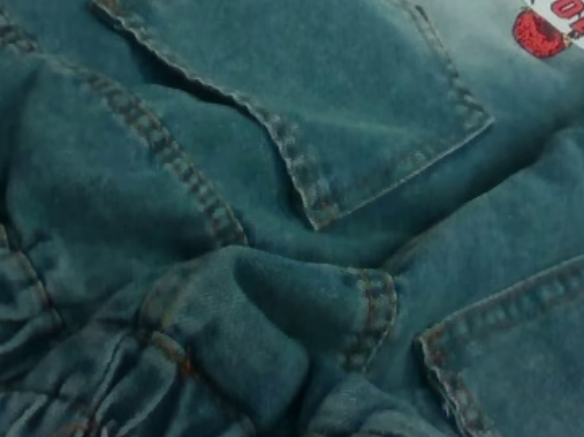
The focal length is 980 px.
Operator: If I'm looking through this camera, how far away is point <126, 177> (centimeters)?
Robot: The depth is 26.0 cm.
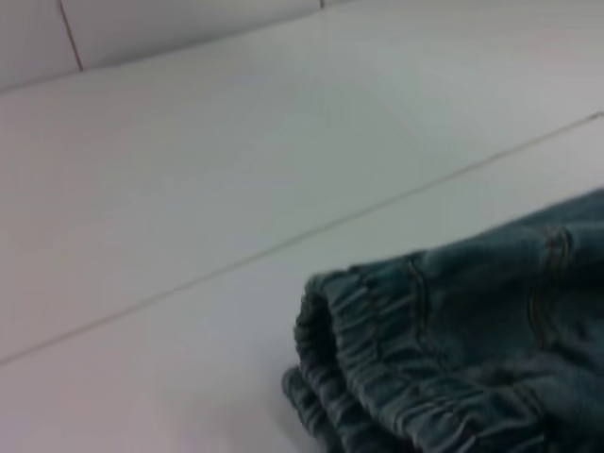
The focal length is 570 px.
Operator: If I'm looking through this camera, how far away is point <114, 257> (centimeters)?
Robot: The depth is 39.3 cm.
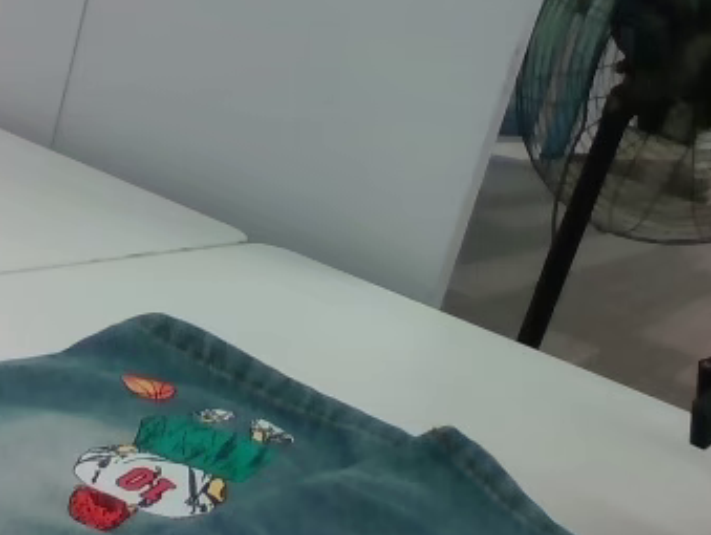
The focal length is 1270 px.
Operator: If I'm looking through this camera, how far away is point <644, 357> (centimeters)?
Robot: The depth is 305.9 cm.
